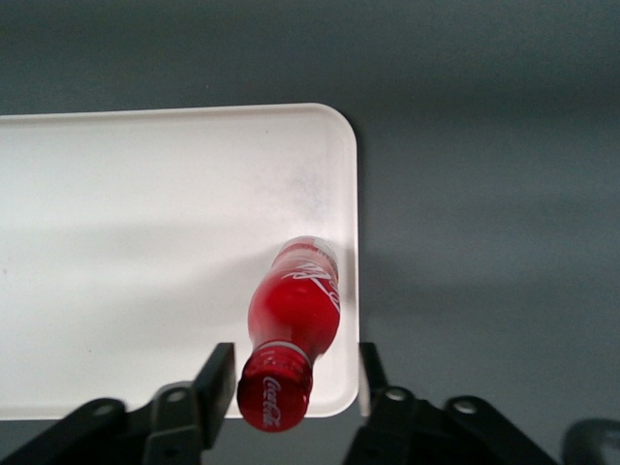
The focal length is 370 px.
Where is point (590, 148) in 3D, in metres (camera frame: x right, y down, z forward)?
(0.220, -0.067, 0.295)

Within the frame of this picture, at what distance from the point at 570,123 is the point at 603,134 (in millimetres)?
28

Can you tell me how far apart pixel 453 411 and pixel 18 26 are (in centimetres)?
38.6

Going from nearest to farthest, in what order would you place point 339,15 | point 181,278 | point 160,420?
point 160,420 → point 339,15 → point 181,278

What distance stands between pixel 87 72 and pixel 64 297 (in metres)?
0.191

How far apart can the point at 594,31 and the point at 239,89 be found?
274 mm

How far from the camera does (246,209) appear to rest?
1.008 feet

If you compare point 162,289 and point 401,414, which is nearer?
point 401,414

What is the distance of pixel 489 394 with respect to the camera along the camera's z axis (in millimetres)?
333

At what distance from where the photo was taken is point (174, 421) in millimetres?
93

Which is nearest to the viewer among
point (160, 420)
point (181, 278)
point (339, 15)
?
point (160, 420)

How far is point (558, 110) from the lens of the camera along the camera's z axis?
0.953 feet

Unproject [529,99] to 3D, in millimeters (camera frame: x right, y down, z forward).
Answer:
(168, -104, 289)

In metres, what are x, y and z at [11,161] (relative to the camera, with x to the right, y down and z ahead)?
(-0.250, -0.059, 0.304)

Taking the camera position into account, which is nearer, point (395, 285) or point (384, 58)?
point (384, 58)

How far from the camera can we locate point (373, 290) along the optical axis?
318mm

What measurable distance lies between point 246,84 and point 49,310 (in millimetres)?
260

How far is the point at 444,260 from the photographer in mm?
312

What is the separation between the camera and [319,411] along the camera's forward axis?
0.334 m

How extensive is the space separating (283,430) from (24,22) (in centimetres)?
35.0

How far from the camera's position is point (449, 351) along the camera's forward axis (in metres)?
0.326

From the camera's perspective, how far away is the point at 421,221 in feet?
1.007

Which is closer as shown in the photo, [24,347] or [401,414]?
[401,414]
